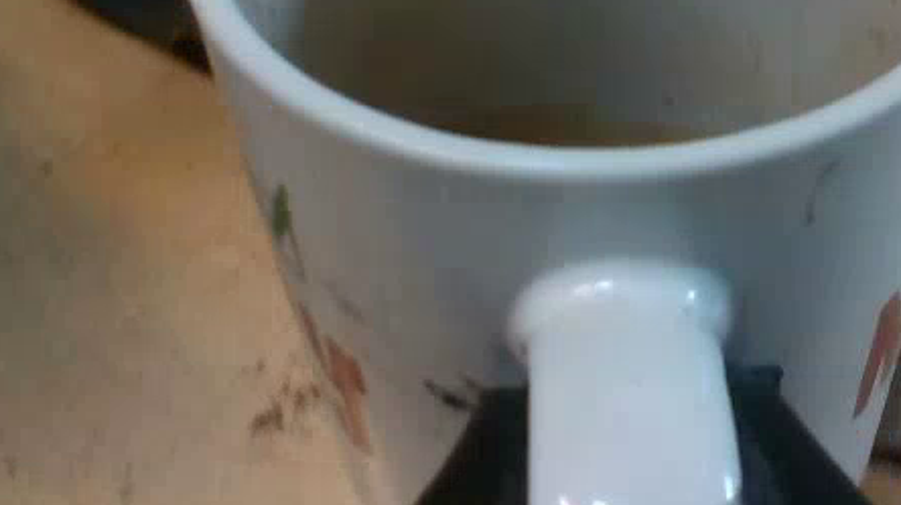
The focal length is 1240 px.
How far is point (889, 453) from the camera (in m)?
0.33
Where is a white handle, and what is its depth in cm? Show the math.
Position in the image: (634, 465)
Edge pixels: (530, 467), (737, 455)
Span in pixels = √((737 − 530)² + (467 − 455)²) = 207 px
Actual span ≈ 1.5 cm
Depth = focal length × actual span ÷ span in pixels = 1240 × 1.5 ÷ 207 = 9.0 cm
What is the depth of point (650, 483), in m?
0.09
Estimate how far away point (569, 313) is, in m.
0.10
